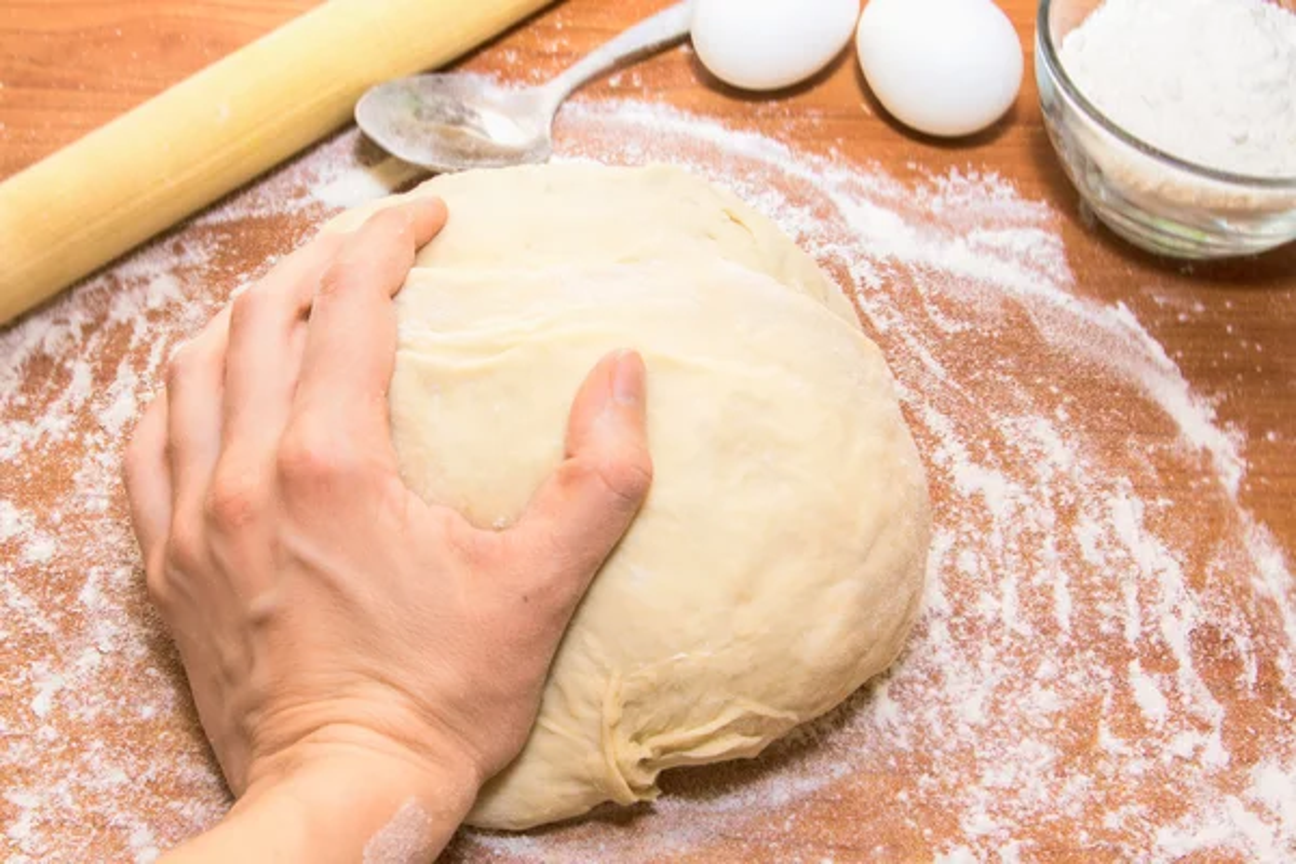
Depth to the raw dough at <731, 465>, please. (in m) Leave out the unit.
0.592
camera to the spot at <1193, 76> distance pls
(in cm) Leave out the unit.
74.7
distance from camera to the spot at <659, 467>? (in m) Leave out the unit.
0.587
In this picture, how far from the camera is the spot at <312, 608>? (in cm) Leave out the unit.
57.5
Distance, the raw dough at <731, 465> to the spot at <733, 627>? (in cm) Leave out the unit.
5.1
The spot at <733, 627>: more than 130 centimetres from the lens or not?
no
